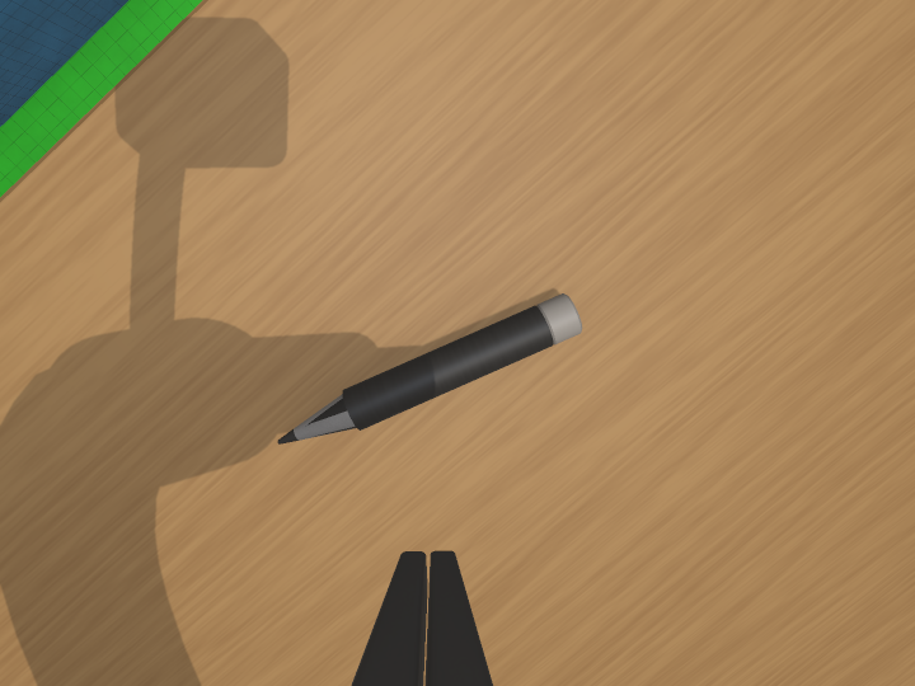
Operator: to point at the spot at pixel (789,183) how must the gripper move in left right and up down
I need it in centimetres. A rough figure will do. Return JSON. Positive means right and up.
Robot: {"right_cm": 16, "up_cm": 6}
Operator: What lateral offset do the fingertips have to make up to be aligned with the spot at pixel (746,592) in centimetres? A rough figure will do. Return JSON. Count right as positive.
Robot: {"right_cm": 16}
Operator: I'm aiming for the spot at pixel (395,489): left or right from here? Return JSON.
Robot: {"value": "left"}
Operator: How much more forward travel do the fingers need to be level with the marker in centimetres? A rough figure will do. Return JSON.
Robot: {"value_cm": 11}
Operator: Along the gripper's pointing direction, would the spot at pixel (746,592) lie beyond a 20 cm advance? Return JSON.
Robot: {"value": false}
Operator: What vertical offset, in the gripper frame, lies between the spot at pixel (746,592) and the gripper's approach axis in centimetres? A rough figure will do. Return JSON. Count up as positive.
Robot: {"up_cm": -15}
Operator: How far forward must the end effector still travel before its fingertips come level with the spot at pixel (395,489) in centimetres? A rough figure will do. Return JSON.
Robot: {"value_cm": 12}
